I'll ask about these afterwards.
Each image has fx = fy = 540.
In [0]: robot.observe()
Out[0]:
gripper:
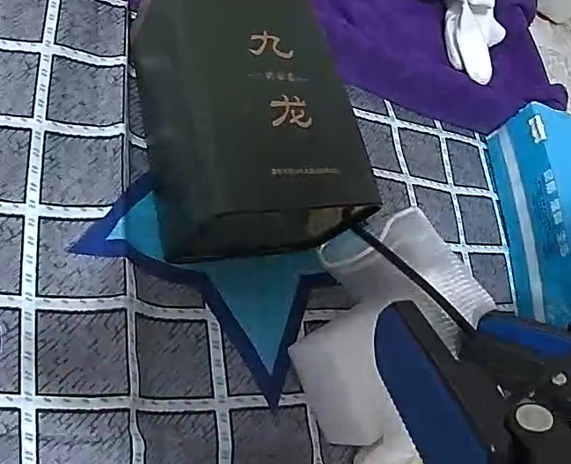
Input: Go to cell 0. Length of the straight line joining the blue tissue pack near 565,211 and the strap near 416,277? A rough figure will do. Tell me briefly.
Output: It comes to 0.13 m.
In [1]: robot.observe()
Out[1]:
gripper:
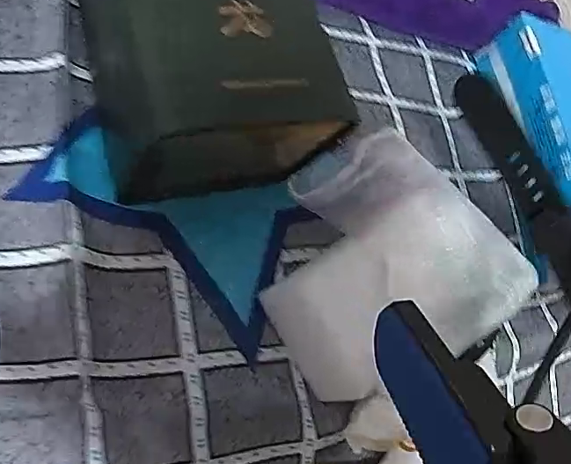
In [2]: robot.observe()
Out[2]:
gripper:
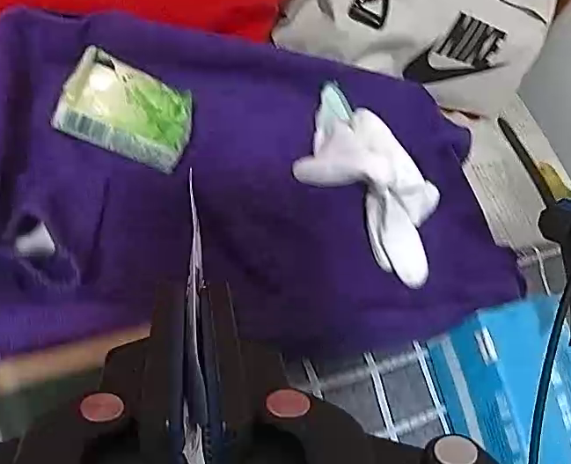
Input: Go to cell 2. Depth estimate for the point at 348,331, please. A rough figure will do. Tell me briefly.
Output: Close to 0.28 m.
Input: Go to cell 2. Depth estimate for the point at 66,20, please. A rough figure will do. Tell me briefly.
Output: About 0.29 m from the camera.
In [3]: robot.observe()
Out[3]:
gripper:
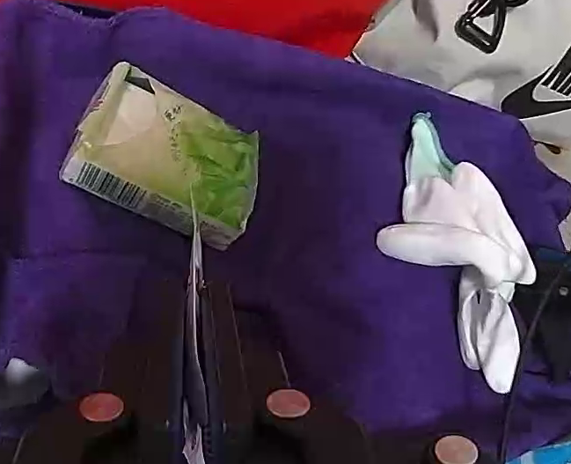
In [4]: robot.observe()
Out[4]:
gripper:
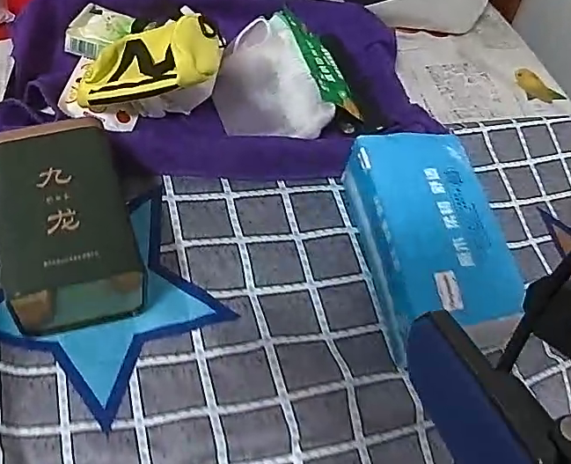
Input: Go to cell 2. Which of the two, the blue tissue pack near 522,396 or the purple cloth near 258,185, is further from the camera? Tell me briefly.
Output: the purple cloth
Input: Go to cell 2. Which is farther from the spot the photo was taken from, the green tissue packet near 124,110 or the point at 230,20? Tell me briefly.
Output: That's the point at 230,20.
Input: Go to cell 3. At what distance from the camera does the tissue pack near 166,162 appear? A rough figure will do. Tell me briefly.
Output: The camera is 0.20 m from the tissue pack near 166,162.
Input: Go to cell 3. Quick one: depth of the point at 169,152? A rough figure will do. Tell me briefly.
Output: Around 0.20 m.
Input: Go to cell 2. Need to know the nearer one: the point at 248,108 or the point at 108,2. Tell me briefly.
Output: That would be the point at 108,2.
